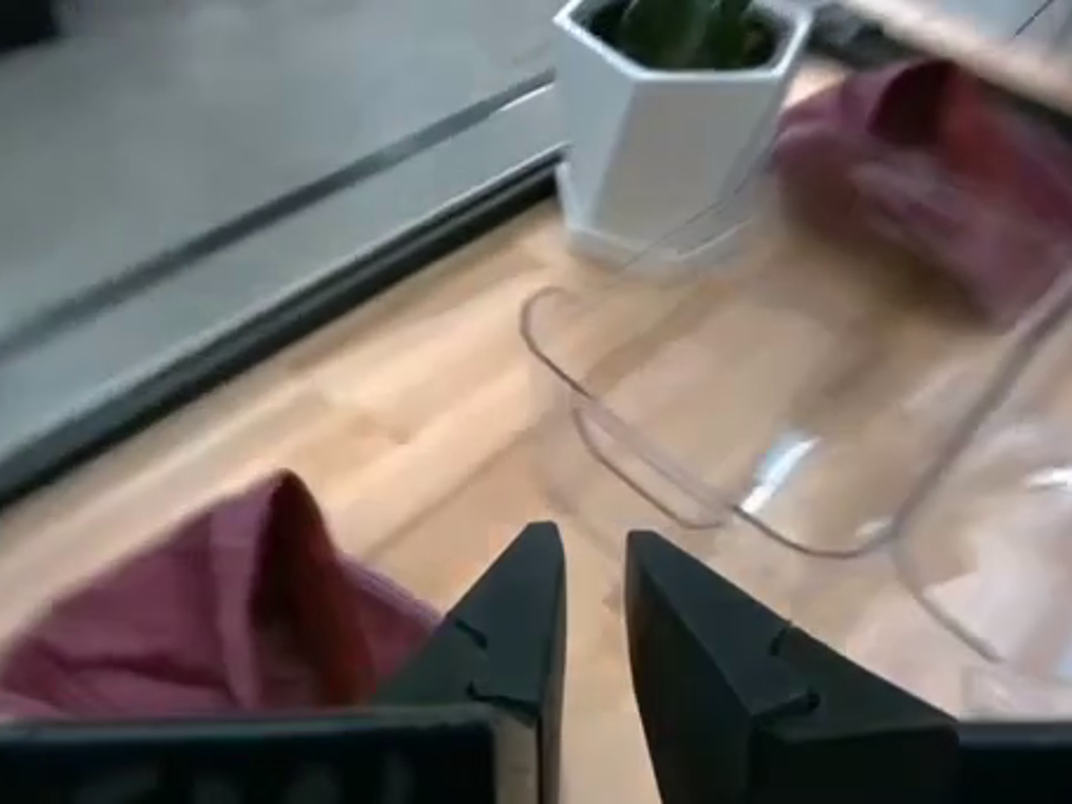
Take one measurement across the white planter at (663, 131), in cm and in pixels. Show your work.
Actual size ≈ 12.5 cm
Edges: (567, 131), (774, 131)
Apparent size = 774 − 567 = 207 px
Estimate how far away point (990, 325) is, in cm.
42.6
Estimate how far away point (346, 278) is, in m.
0.444
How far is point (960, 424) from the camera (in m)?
0.389
